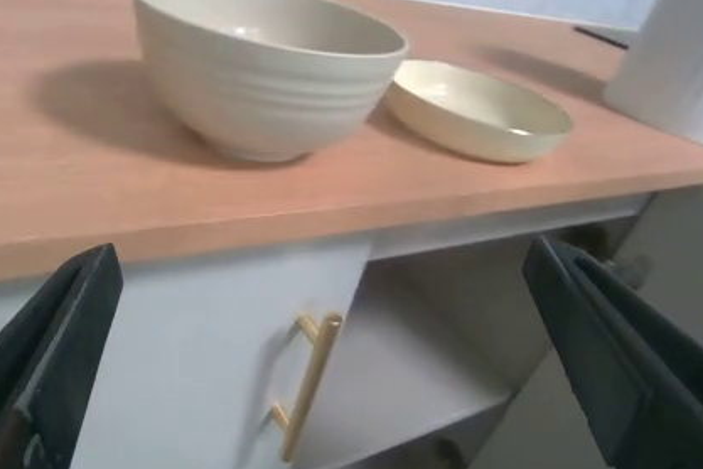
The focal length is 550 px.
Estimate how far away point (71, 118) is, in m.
0.295
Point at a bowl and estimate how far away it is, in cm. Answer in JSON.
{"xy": [273, 63], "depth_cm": 23.7}
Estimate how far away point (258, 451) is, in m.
0.446
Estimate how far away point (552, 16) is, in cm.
114.8
